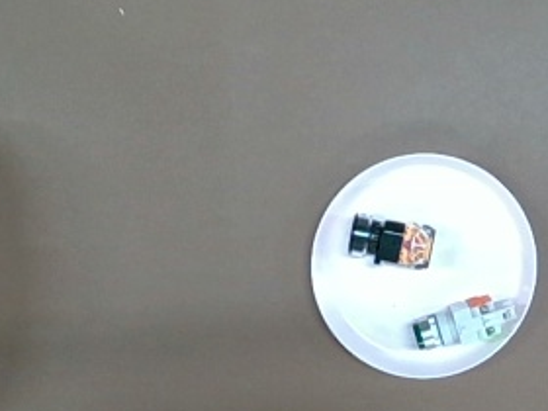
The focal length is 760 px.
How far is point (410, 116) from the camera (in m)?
0.620
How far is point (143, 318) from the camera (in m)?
0.651
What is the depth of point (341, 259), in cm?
63.2
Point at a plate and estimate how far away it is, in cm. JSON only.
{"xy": [425, 196], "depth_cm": 62.6}
